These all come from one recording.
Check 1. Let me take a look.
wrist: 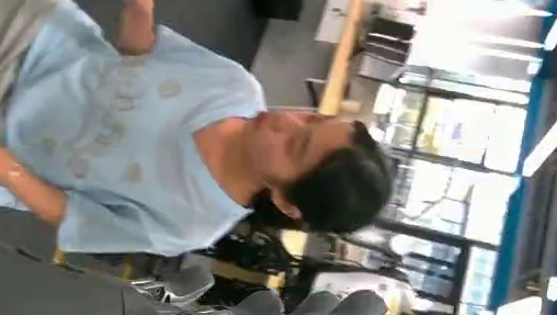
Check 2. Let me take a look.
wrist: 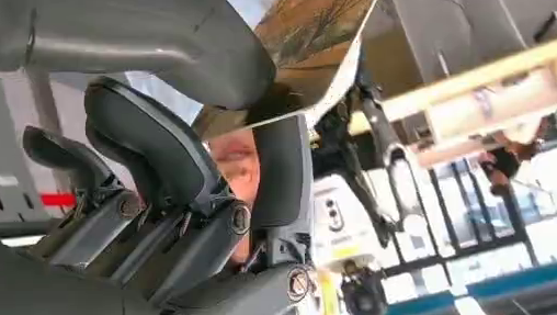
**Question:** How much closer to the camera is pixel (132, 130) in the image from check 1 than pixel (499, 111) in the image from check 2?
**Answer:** 1.76m

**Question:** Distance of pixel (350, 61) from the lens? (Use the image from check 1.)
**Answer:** 2.98m

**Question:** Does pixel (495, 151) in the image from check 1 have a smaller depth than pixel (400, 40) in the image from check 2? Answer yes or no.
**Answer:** no

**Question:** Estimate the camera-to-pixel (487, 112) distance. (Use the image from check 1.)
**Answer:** 5.49m

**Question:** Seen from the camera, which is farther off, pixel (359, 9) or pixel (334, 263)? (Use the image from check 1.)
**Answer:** pixel (359, 9)

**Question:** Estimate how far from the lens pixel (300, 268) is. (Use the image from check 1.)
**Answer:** 1.95m

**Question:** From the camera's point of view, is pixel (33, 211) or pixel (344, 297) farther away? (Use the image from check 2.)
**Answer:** pixel (344, 297)

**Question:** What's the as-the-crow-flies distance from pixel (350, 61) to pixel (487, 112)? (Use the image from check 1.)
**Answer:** 3.17m

